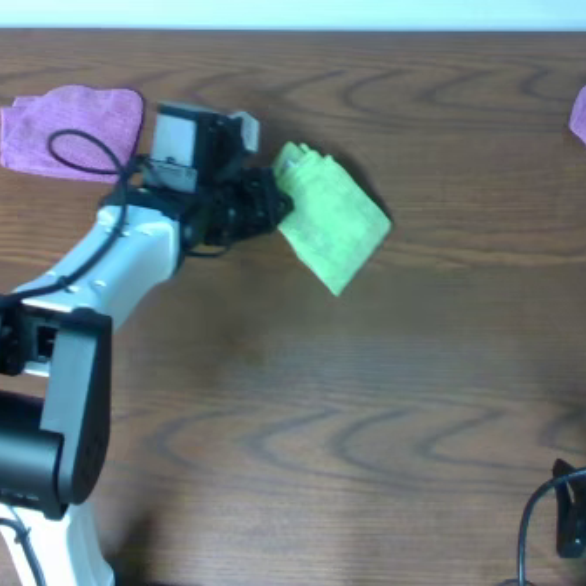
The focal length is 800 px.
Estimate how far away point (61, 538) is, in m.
0.56
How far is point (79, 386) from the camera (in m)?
0.48
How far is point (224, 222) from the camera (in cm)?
79.8
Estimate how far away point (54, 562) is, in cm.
58.1
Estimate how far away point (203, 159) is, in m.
0.74
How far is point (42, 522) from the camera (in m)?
0.54
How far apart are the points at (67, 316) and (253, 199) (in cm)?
35.8
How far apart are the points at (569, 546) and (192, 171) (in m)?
0.45
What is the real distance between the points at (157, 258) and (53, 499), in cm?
22.0
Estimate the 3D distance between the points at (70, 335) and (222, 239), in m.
0.38
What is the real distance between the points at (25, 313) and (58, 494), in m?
0.12
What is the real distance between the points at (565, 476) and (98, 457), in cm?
36.7
